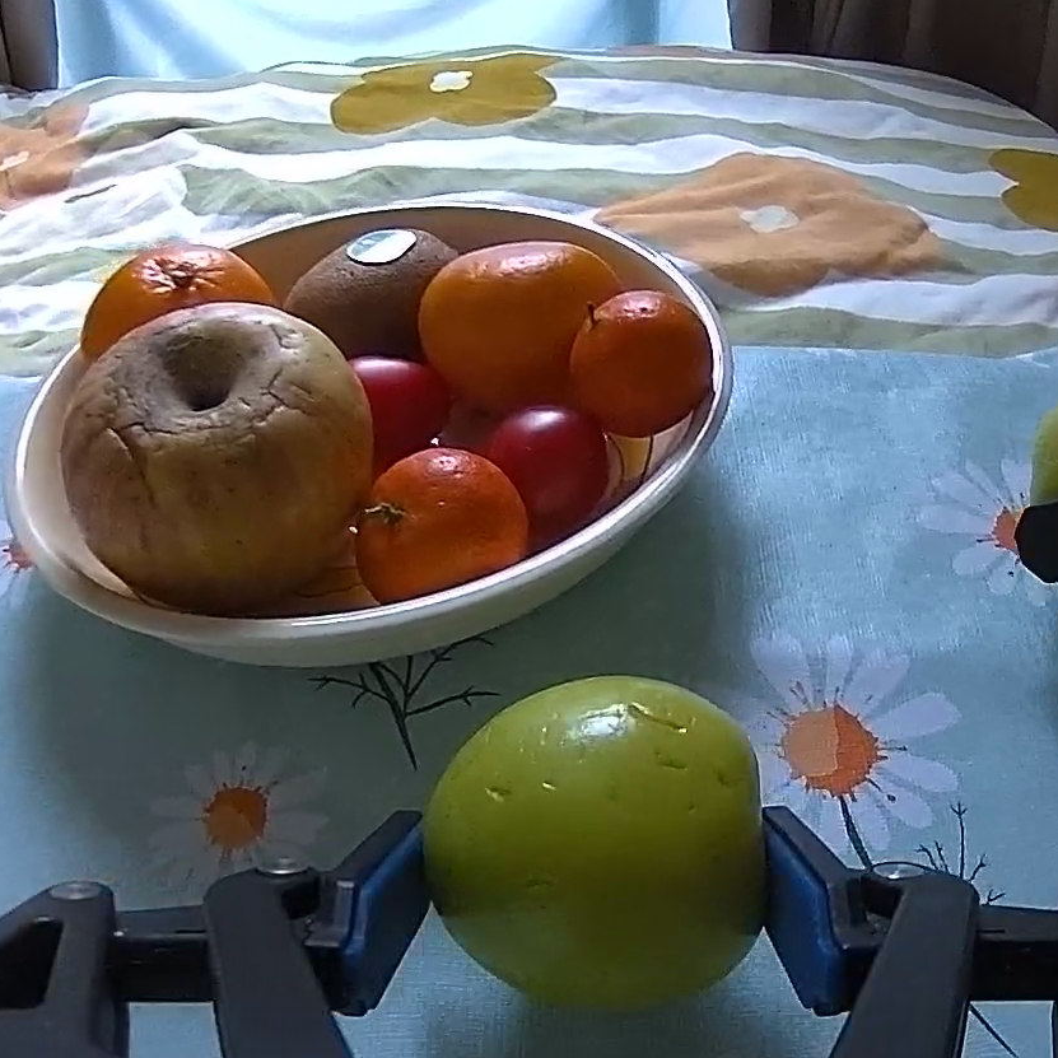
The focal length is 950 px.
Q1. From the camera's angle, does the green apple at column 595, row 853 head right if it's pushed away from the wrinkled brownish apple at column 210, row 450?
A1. Yes.

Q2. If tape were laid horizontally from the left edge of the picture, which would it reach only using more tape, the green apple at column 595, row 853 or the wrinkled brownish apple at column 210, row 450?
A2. The green apple.

